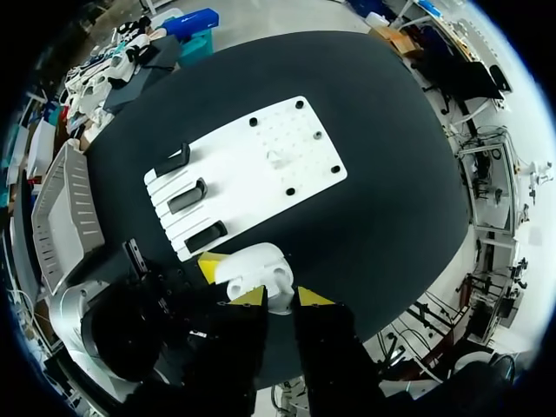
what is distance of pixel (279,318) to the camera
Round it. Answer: 29 centimeters
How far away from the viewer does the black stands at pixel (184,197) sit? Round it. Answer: 22 centimeters
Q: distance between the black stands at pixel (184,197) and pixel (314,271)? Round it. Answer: 23 centimeters
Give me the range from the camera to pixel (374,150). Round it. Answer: 29 centimeters
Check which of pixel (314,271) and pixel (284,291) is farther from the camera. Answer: Pixel (314,271)
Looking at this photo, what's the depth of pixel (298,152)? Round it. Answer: 26 centimeters
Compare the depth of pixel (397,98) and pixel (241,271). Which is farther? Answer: Pixel (397,98)
